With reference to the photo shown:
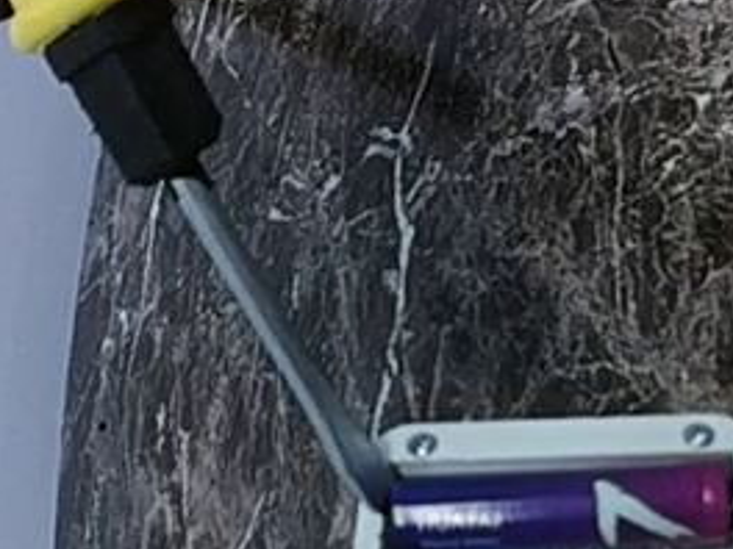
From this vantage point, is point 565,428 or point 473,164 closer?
point 565,428

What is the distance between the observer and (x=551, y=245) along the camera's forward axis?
0.285m

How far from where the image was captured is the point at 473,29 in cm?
35.5

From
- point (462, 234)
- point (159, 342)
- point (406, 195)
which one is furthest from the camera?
point (159, 342)

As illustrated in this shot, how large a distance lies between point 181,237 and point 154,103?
43.9 cm

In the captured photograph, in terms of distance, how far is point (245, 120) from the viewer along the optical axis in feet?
1.652

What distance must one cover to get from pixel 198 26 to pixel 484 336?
403 mm

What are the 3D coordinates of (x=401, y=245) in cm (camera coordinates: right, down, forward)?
(1.3, -1.1, 34.9)

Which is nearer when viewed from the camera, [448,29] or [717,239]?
[717,239]

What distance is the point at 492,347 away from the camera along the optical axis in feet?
0.960

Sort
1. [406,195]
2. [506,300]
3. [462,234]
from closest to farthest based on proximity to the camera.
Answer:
[506,300]
[462,234]
[406,195]

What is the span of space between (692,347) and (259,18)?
0.379m

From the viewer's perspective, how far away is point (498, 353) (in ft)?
0.952

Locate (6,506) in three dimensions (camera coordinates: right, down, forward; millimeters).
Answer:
(-251, 149, 613)

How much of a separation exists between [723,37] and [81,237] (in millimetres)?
580

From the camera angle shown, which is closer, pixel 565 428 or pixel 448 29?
pixel 565 428

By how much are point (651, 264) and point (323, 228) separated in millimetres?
177

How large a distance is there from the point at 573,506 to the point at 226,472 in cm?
32.1

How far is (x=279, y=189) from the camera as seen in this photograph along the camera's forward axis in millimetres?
446

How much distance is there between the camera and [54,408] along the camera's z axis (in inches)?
26.12

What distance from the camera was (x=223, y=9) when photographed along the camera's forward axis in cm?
59.0

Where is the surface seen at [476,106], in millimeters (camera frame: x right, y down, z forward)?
(38, -60, 338)

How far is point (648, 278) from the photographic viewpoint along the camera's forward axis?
0.249 meters
